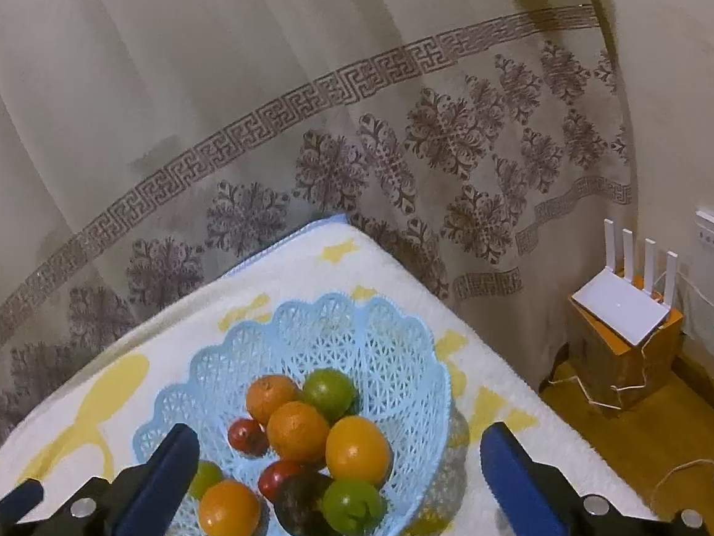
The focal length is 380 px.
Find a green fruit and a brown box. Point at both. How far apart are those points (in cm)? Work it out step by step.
Green fruit: pixel (328, 389), depth ≈ 23.6 cm
Brown box: pixel (603, 358), depth ≈ 72.0 cm
Difference in the image plane ≈ 62.4 cm
Depth difference = 72.0 - 23.6 = 48.4 cm
Distance = √(difference in the image plane² + depth difference²) = √(62.4² + 48.4²) = 79.0 cm
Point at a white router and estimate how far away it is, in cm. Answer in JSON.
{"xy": [626, 308], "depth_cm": 68.1}
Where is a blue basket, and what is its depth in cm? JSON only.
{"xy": [383, 347], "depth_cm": 24.2}
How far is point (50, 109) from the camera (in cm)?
36.6
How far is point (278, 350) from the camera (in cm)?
28.9
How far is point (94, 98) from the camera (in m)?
0.388
